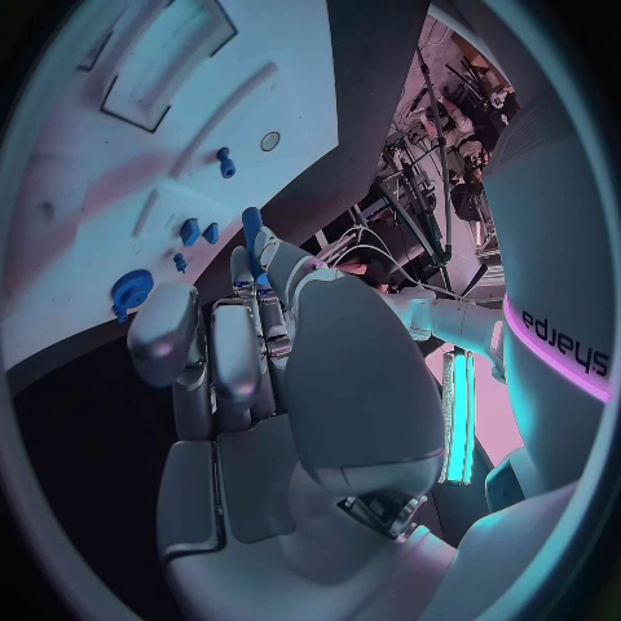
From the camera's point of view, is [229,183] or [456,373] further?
[456,373]

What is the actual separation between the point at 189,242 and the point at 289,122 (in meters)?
0.152

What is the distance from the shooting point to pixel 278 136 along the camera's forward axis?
14.6 cm

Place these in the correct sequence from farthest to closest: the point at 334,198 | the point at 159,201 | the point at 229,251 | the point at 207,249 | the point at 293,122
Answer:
1. the point at 334,198
2. the point at 229,251
3. the point at 207,249
4. the point at 293,122
5. the point at 159,201

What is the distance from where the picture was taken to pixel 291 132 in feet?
0.499

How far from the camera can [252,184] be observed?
0.630 feet

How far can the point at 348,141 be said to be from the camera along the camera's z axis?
0.746ft

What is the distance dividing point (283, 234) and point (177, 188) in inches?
13.69

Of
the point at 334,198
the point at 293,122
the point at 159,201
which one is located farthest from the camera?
the point at 334,198

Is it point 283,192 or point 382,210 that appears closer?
point 283,192

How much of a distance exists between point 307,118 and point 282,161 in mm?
55

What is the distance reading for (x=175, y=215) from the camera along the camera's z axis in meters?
0.144

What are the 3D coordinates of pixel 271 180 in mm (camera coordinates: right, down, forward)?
(-47, -142, 210)

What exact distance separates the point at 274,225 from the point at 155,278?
9.95 inches

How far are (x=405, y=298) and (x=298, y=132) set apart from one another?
384 millimetres

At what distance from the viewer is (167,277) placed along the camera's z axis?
0.229m

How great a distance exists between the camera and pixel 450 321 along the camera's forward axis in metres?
0.324

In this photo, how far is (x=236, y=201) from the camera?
20.0 centimetres

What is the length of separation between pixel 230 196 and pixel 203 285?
0.263 meters

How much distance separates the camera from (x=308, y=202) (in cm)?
36.4

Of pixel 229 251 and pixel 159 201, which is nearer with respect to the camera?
pixel 159 201

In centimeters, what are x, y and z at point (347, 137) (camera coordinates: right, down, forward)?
(6.5, -21.6, 21.7)

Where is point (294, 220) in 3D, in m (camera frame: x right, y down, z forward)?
(-0.029, -0.179, 0.412)
